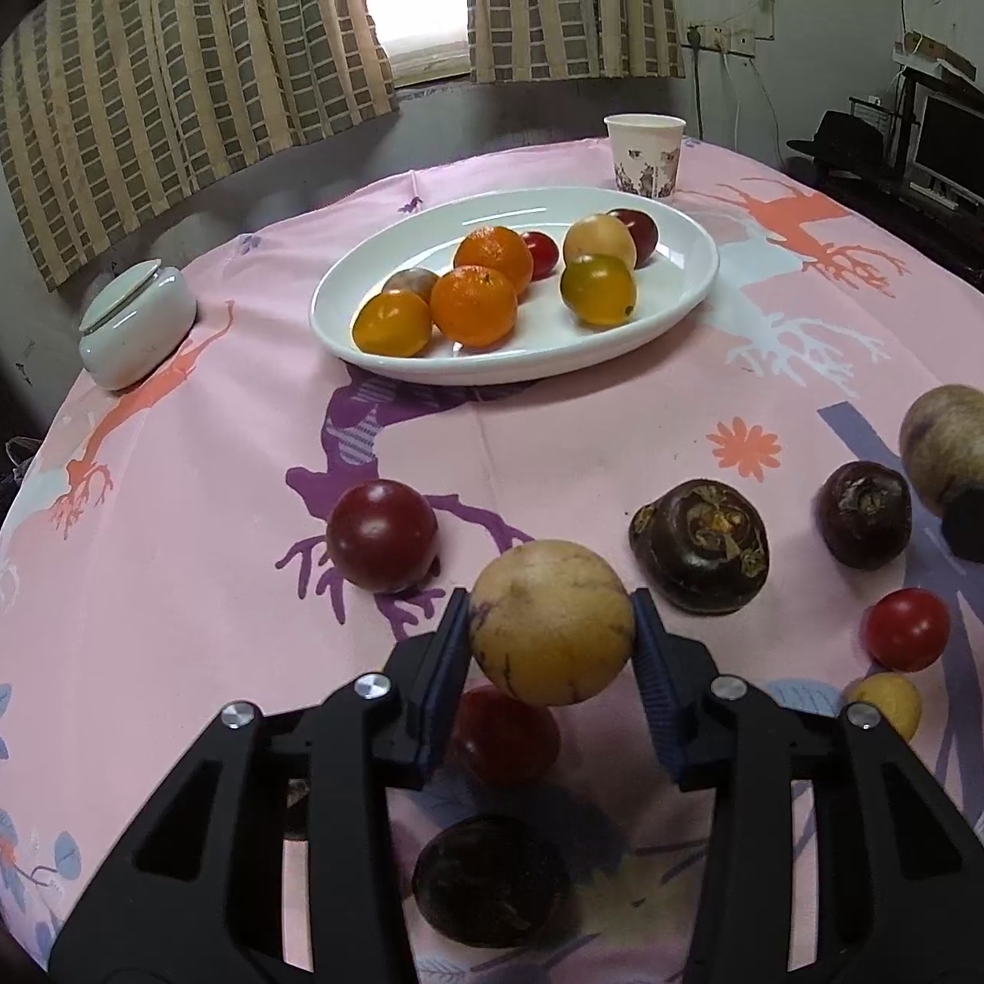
| the tan fruit depth | 0.097 metres |
| the tan fruit grasp width | 0.037 metres |
